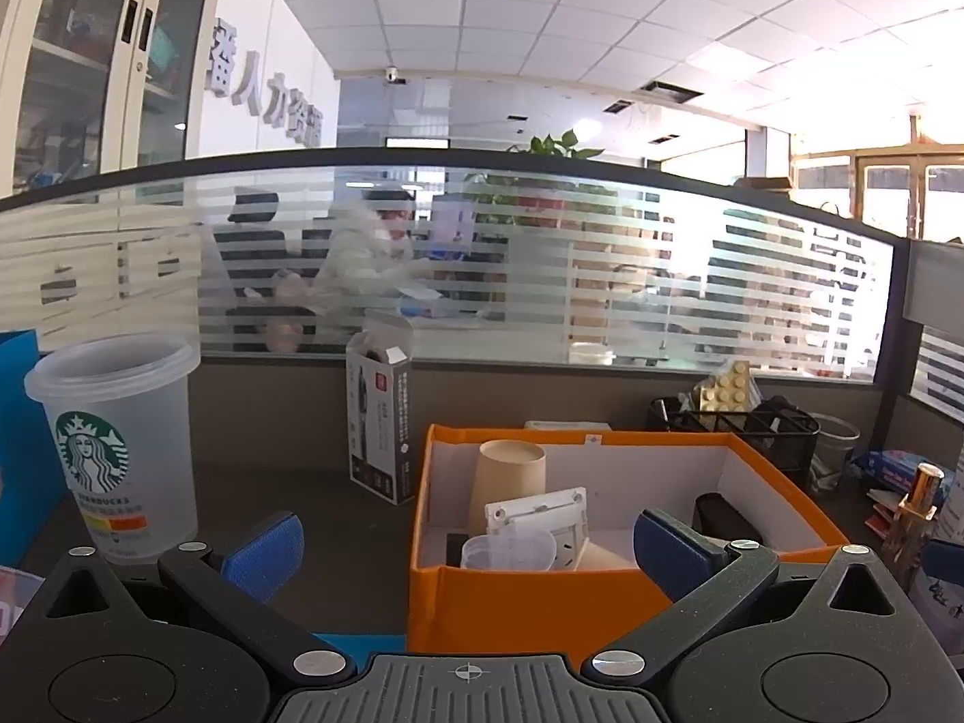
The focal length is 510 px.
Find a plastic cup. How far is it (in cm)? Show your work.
Location: (528, 550)
Edges: (462, 550), (556, 550)
Apparent span = 556 - 462 = 94 px
True span ~ 5.9 cm
Distance from the camera = focal length * true span / apparent span = 510 * 5.9 / 94 = 32.0 cm
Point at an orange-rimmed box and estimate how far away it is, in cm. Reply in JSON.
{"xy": [460, 611], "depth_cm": 25.1}
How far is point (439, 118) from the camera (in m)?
4.47
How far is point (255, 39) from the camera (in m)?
2.15
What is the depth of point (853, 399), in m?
0.56
